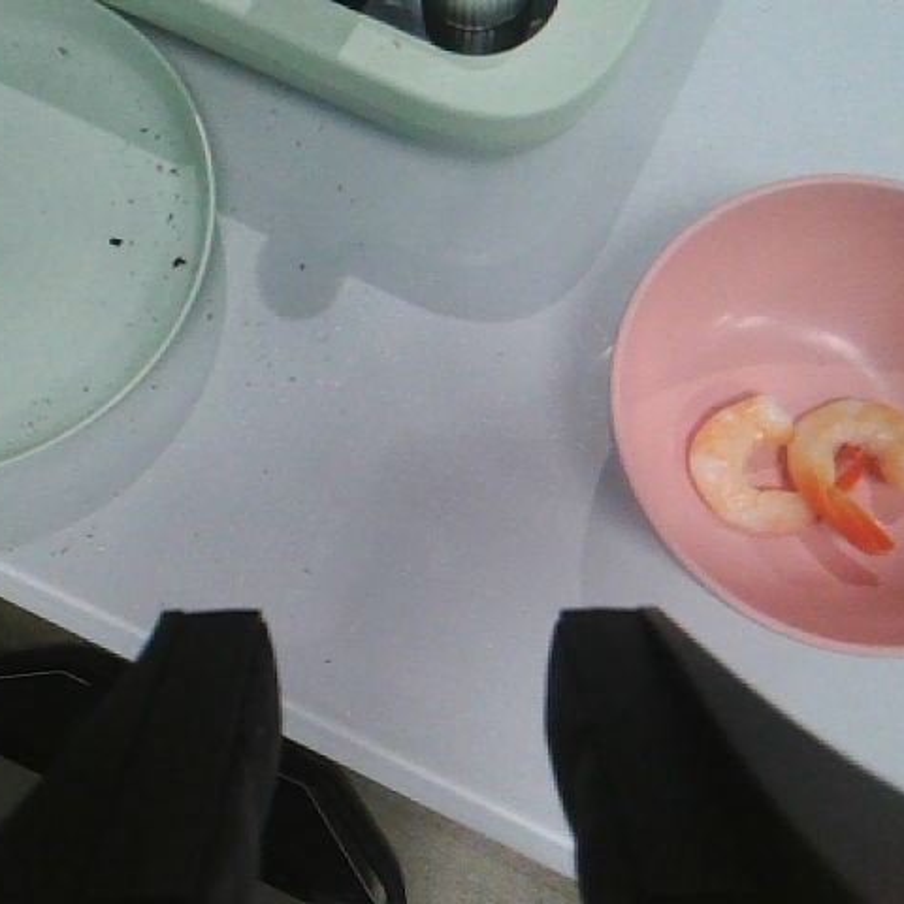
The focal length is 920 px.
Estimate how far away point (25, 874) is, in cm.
7.2
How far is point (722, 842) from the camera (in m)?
0.076
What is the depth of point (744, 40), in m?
0.349
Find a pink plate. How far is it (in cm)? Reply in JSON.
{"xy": [823, 287], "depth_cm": 30.0}
